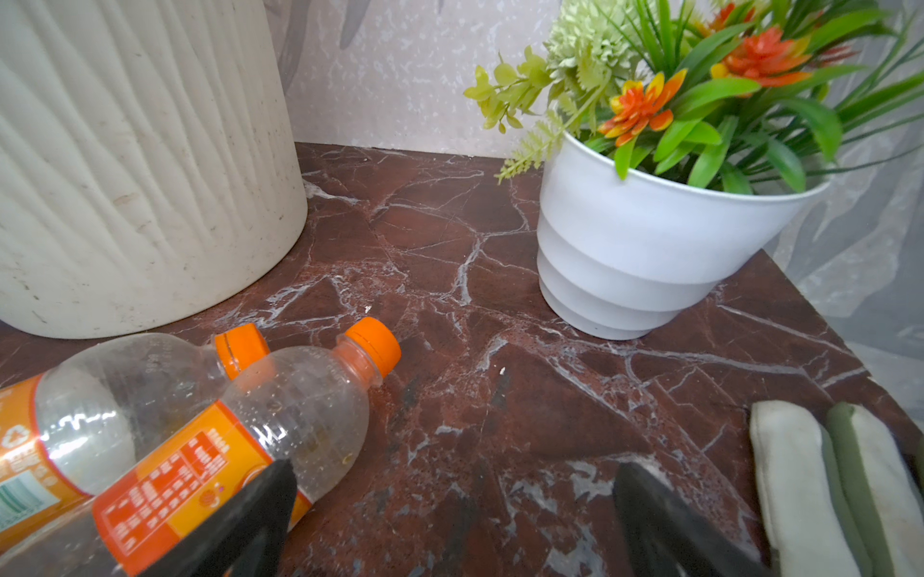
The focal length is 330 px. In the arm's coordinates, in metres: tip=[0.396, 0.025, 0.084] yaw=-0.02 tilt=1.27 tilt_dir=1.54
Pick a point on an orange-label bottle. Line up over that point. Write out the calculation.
Orange-label bottle: at (210, 459)
Spot straight below the gripper: (440, 538)
Gap right in the picture ≈ -0.079 m
Gap up in the picture ≈ 0.010 m
Picture right, in the arm's axes = (cos(yaw), sin(yaw)) = (cos(-0.02), sin(-0.02)) = (1.000, -0.020)
Picture up, in the arm's axes = (-sin(yaw), cos(yaw)) = (0.020, 1.000)
Move = gap right × picture right + gap up × picture up = -0.079 × (1.000, -0.020) + 0.010 × (0.020, 1.000) = (-0.079, 0.012) m
Goal = tip + move = (0.396, 0.025) + (-0.079, 0.012) = (0.317, 0.037) m
Distance to move = √((-0.079)² + 0.012²) = 0.080 m
Lined up before moving (within 0.02 m)? 0.080 ≥ 0.02, so no
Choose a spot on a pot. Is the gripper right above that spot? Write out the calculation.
Pot: at (643, 239)
Spot straight below the gripper: (440, 538)
Gap right in the picture ≈ 0.090 m
Gap up in the picture ≈ 0.089 m
Picture right, in the arm's axes = (cos(yaw), sin(yaw)) = (cos(-0.02), sin(-0.02)) = (1.000, -0.020)
Picture up, in the arm's axes = (-sin(yaw), cos(yaw)) = (0.020, 1.000)
Move = gap right × picture right + gap up × picture up = 0.090 × (1.000, -0.020) + 0.089 × (0.020, 1.000) = (0.092, 0.087) m
Goal = tip + move = (0.396, 0.025) + (0.092, 0.087) = (0.488, 0.112) m
Distance to move = √(0.092² + 0.087²) = 0.127 m
Lined up (within 0.02 m)? 0.127 ≥ 0.02, so no
